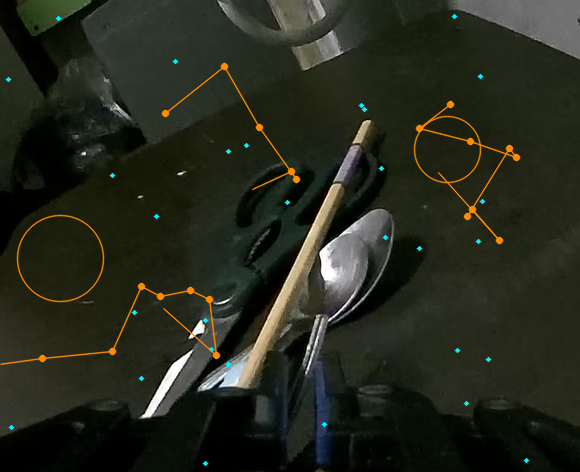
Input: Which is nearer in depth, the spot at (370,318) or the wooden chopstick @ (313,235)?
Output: the spot at (370,318)
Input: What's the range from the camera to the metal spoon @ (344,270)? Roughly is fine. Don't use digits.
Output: two hundred twenty-eight millimetres
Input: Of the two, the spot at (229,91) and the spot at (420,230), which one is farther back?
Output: the spot at (229,91)
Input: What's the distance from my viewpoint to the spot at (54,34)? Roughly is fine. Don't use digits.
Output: one thousand eight hundred nine millimetres
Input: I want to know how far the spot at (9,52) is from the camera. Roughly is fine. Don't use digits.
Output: one thousand seven hundred seventy-four millimetres
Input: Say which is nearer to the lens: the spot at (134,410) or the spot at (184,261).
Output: the spot at (134,410)
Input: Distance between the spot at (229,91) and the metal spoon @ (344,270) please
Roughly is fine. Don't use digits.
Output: nine hundred ninety-four millimetres
